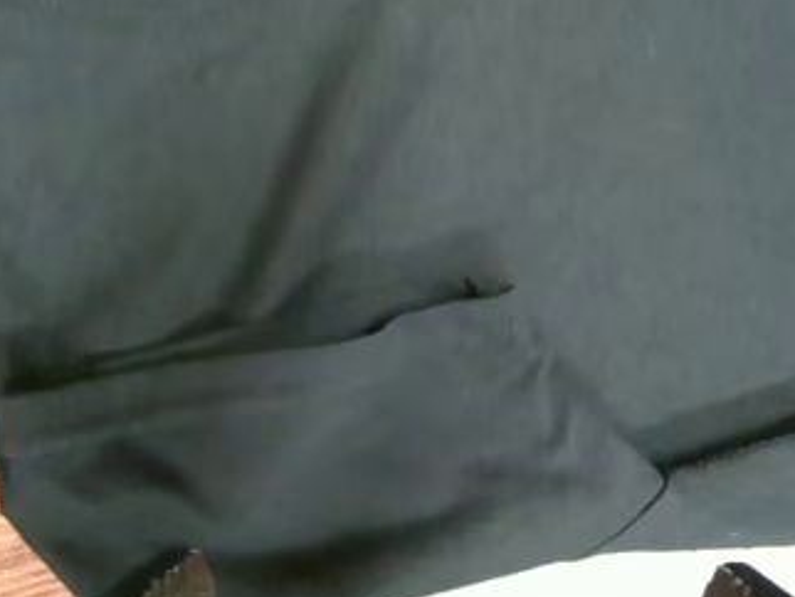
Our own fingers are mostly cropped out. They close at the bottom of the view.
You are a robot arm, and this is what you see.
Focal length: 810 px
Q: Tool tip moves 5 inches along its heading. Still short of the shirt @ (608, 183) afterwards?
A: yes
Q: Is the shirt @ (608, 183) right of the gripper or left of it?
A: right
